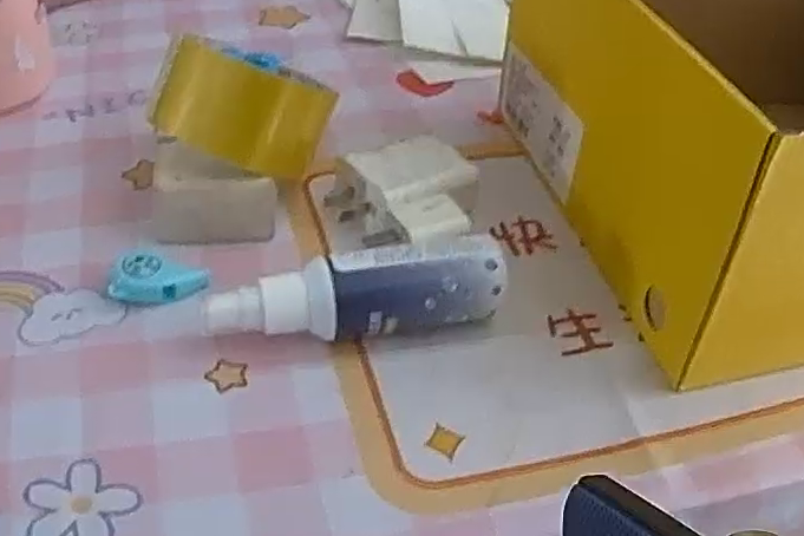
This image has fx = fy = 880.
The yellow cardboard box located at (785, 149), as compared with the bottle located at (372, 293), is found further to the right in the image.
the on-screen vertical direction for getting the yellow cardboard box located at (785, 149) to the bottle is down
